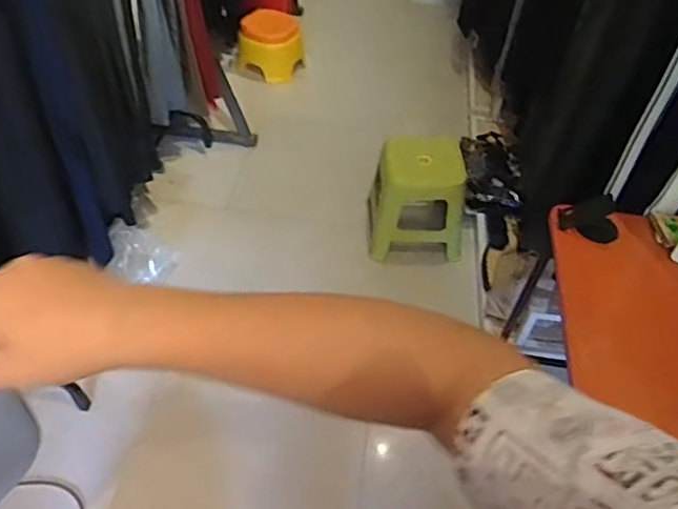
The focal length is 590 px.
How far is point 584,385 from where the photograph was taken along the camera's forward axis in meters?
1.137

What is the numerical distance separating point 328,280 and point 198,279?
44.6 centimetres

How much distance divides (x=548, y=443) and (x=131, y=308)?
25.0cm

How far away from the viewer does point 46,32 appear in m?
1.145

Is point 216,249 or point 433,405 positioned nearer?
point 433,405

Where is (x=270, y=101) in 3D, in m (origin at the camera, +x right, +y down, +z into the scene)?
(-0.323, -0.730, 2.814)

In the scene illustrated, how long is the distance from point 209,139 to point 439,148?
102.1 centimetres

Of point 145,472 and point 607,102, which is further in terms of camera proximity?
point 145,472

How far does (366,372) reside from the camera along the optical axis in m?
0.372

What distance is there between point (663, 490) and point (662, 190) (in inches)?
39.62

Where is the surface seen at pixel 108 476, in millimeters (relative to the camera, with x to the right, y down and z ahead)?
(-563, 545, 1470)

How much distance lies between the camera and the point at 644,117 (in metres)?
1.068

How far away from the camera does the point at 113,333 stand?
0.356 m

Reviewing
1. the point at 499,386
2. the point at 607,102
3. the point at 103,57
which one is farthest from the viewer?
the point at 103,57

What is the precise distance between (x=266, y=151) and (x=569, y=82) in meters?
1.319

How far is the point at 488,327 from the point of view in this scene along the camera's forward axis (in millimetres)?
1685

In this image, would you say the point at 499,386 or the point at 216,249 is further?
the point at 216,249

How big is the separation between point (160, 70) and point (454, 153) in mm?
913

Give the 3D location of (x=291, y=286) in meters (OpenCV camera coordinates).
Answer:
(-0.162, 0.111, 2.042)

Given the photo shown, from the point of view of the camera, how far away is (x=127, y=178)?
1.597m

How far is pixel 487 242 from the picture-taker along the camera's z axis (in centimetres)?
187.8

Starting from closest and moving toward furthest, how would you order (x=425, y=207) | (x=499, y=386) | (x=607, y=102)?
(x=499, y=386) < (x=607, y=102) < (x=425, y=207)

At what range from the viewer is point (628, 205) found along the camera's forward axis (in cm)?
115.3
